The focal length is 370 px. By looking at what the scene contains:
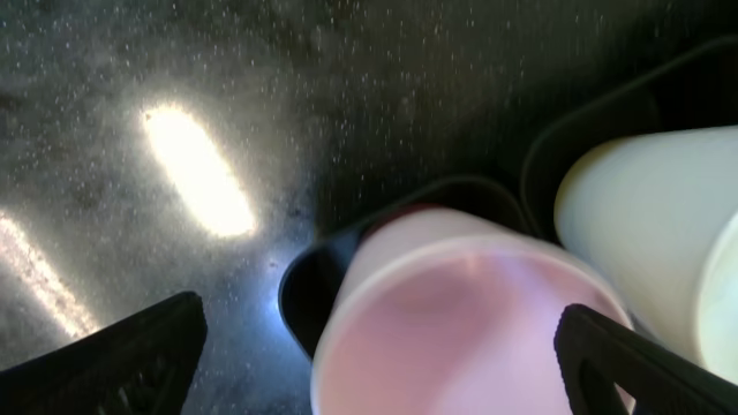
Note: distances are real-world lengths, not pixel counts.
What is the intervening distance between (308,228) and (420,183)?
0.05 metres

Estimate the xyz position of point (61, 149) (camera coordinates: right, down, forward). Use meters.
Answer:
(-0.122, -0.024, 0.151)

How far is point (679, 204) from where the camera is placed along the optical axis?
9.9cm

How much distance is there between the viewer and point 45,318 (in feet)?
0.54

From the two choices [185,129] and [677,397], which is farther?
[185,129]

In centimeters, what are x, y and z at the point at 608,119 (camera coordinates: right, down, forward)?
(10.8, -3.9, 16.2)

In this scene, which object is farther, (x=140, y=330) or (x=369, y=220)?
(x=369, y=220)

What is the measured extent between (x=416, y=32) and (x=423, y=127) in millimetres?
38

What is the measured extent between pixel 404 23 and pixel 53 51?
0.14 m

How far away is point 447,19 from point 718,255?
0.12 meters

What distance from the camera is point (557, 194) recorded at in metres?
0.16

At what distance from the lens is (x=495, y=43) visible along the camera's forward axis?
6.07 inches

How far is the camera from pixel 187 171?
0.16 metres

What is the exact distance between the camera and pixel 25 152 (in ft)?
0.49

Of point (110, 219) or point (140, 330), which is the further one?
point (110, 219)

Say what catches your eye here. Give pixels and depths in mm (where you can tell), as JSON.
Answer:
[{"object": "white cup", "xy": [661, 219], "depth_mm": 102}, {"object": "pink cup", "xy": [462, 317]}]

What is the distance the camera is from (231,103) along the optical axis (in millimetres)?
151

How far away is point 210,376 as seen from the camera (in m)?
0.18
